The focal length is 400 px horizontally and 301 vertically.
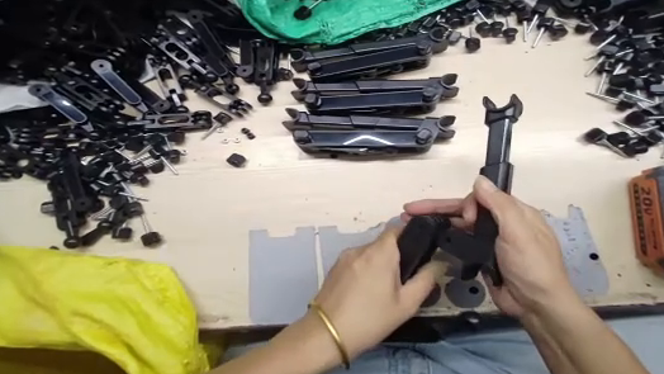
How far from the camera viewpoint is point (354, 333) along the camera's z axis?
262mm

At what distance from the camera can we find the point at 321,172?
1.353ft

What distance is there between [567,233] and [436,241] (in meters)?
0.165

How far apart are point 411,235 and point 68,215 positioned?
0.349m

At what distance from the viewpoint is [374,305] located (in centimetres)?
26.8

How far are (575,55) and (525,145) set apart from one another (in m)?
0.143

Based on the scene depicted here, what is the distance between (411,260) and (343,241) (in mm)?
118

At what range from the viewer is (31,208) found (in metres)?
0.448

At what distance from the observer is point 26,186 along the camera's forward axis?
45.7 cm

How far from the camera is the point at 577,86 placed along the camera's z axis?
1.267ft

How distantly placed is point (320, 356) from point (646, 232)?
11.63 inches

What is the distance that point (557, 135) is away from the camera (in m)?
0.387

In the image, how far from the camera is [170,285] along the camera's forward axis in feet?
1.296

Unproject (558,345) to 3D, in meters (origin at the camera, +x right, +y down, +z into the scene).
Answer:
(0.137, 0.122, 0.255)

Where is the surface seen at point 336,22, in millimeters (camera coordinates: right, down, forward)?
(6, -237, 404)

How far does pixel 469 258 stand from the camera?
0.887 feet

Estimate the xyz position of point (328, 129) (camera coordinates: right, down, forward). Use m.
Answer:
(-0.003, -0.078, 0.392)
